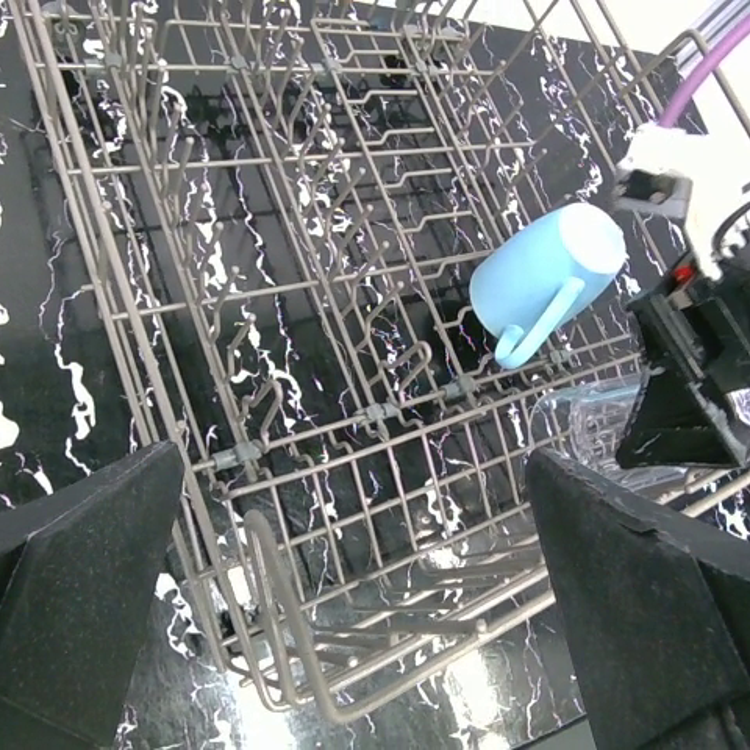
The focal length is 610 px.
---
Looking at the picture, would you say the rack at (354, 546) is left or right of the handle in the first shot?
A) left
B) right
A) left
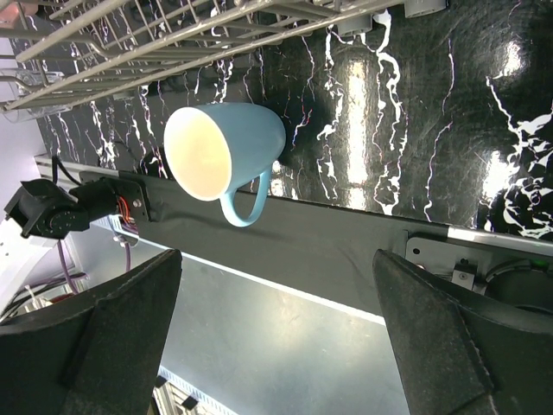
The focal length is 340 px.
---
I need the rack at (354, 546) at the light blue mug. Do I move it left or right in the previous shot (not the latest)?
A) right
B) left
A) right
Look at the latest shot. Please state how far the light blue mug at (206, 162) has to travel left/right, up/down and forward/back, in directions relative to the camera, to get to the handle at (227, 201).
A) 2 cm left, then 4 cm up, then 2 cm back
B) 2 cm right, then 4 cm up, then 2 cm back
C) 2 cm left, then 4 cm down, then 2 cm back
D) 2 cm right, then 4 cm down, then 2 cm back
D) 2 cm right, then 4 cm down, then 2 cm back
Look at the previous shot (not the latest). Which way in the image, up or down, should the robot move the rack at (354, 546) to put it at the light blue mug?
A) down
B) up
B) up
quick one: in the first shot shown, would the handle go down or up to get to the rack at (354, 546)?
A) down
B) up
A) down
